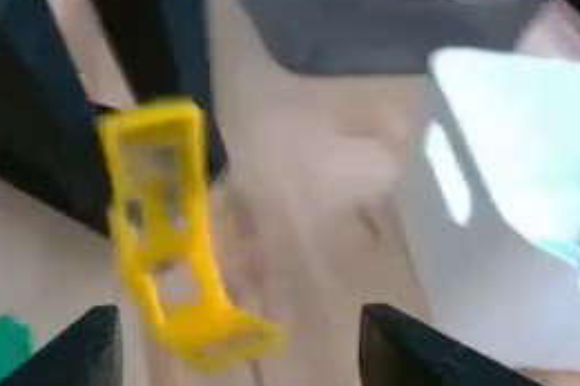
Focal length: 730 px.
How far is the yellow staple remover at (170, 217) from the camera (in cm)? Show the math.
Actual size ≈ 4.9 cm
Endpoints: (133, 110), (222, 367)
Size in pixels = √((222 − 133)² + (367 − 110)²) = 272 px
Distance = focal length × actual size / size in pixels = 730 × 4.9 / 272 = 13.2 cm
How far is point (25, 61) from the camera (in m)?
0.136
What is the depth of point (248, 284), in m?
0.339
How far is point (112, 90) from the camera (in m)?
0.434
